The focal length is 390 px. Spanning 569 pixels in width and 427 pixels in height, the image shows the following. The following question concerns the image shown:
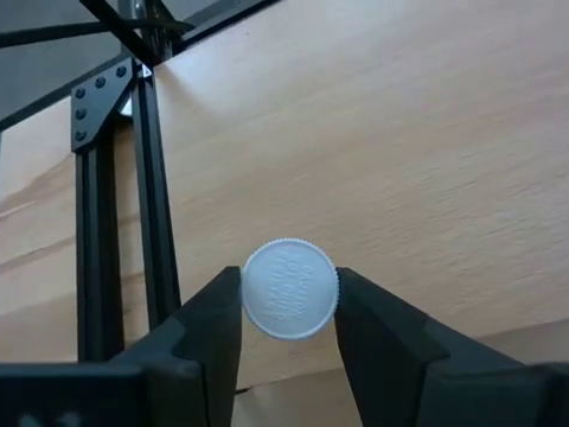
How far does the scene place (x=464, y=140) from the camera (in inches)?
6.66

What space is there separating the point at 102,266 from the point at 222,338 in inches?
7.79

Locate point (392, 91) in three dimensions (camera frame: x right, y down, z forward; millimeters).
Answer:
(51, -57, 186)

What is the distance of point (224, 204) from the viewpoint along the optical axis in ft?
0.64

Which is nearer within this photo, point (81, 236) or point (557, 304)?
point (557, 304)

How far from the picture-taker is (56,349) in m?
0.24

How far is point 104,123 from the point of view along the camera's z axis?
0.27m

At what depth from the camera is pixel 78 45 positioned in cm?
157.6

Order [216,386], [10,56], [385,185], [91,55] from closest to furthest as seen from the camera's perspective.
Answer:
[216,386], [385,185], [91,55], [10,56]

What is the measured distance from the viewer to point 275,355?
0.537 ft

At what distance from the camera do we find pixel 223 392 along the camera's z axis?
0.246 feet

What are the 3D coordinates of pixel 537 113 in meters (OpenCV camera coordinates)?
(0.103, -0.041, 0.164)

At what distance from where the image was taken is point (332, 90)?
19.5 cm

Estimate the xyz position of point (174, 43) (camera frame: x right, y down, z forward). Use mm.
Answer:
(-79, -123, 271)

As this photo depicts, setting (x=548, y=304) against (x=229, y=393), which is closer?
(x=229, y=393)

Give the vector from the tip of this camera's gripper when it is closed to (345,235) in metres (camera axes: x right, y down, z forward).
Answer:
(0.025, -0.010, 0.061)

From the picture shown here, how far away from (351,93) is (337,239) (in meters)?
0.07

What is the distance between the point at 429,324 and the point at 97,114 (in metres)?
0.27

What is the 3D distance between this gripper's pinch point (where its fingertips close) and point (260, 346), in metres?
0.07

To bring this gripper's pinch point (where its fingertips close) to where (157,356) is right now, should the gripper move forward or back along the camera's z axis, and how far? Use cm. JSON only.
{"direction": "back", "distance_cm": 5.2}

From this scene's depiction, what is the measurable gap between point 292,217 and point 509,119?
10.0 centimetres

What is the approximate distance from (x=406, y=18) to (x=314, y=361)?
169 millimetres

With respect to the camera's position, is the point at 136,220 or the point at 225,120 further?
the point at 136,220

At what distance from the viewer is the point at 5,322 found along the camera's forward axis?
26.9 cm

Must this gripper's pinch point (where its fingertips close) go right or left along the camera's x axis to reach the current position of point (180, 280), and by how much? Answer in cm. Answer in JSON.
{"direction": "left", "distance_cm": 5.3}

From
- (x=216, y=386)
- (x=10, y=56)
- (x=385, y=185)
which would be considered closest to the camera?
(x=216, y=386)

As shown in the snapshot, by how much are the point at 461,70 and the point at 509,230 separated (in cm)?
7.6
